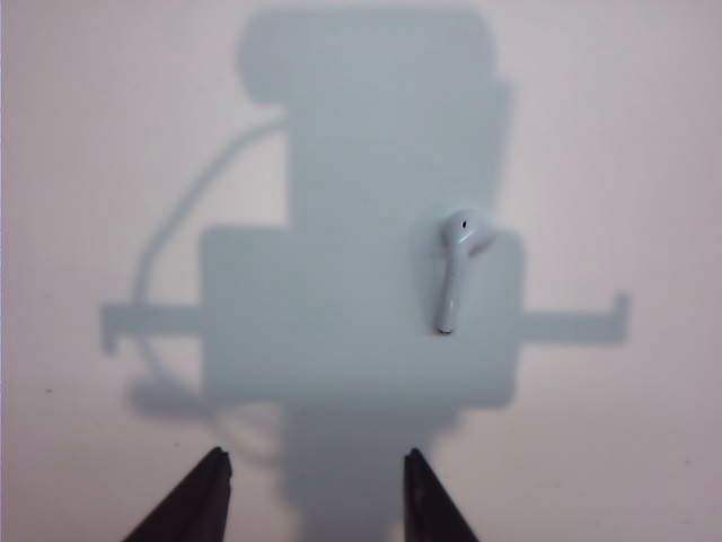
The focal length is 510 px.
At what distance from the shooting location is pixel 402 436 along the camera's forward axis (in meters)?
0.193

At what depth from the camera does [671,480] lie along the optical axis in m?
0.194

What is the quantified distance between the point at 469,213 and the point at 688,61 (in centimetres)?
8.8

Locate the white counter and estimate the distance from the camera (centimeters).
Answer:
(632, 136), 17.6 centimeters

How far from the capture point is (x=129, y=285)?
0.187 metres

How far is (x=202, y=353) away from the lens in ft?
0.625

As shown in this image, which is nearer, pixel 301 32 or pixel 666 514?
pixel 301 32

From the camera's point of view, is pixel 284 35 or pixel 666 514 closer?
pixel 284 35

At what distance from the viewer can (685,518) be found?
196 millimetres

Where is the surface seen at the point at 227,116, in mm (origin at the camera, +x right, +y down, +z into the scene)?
(-49, -53, 178)

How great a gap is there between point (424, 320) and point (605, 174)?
80 mm

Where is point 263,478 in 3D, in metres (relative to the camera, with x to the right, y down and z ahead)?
(-0.040, 0.080, 0.197)

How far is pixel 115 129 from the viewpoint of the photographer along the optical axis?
0.591ft

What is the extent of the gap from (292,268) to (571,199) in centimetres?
10.1

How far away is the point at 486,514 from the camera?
19.7cm

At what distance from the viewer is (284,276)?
18.5 centimetres

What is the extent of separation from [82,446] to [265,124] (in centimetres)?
14.0
